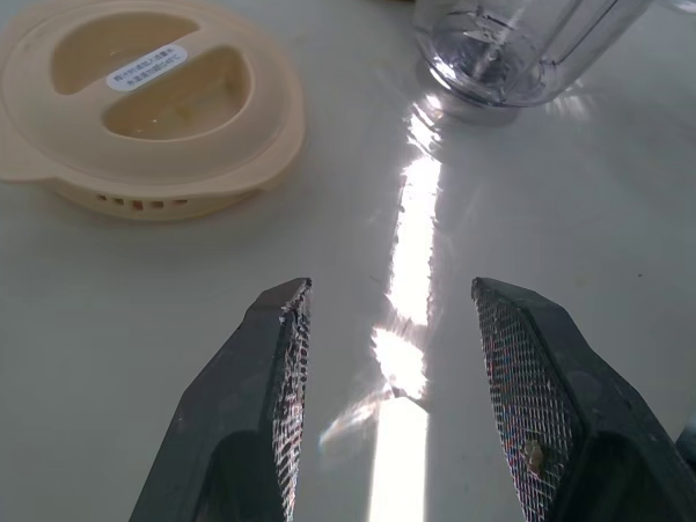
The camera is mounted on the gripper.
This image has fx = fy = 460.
<question>Who's farther from the camera here, the spot at (430, 73) or the spot at (248, 366)?</question>
<answer>The spot at (430, 73), I'd say.</answer>
<question>What depth does the camera see the spot at (17, 97) at? [millimetres]</question>
<answer>It's about 178 millimetres away.</answer>
<question>Give me the range from the camera to the spot at (262, 93). [millimetres]</question>
<answer>Estimated at 210 millimetres.</answer>
<question>Please tell me the depth of the spot at (67, 65) as seen from the camera. [millimetres]</question>
<answer>Somewhere near 194 millimetres.</answer>
